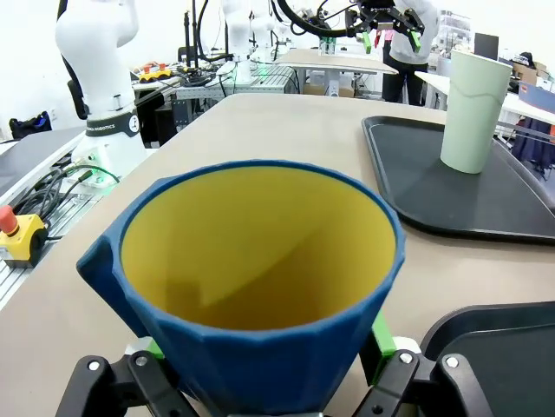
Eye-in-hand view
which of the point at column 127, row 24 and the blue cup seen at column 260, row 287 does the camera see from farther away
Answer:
The point at column 127, row 24
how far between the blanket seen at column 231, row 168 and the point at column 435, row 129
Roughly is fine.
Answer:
I don't see the blanket anywhere in the frame.
